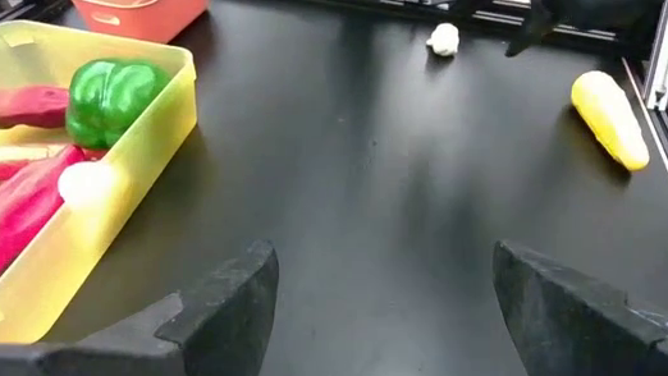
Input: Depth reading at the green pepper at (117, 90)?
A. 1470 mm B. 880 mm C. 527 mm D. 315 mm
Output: D
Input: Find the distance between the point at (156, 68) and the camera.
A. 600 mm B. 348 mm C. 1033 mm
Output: B
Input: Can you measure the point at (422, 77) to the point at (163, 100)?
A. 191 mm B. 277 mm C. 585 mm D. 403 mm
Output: B
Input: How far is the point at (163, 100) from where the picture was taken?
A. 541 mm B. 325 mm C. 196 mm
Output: B
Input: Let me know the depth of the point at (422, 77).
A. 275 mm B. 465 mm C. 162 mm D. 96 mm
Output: B
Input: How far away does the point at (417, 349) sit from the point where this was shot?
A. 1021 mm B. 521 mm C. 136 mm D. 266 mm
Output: D
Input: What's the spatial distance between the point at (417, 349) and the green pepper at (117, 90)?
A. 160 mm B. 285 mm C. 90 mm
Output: B
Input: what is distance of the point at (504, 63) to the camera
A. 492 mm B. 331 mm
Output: A
